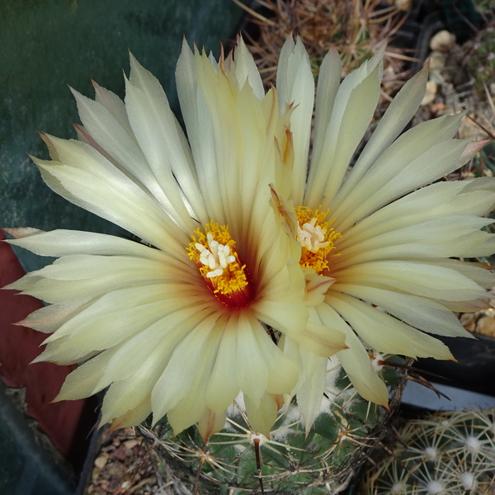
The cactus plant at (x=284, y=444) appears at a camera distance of 14.7 centimetres.
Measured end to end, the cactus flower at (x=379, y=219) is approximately 6.5 centimetres.
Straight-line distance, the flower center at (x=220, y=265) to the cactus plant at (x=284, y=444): 3.6 centimetres.
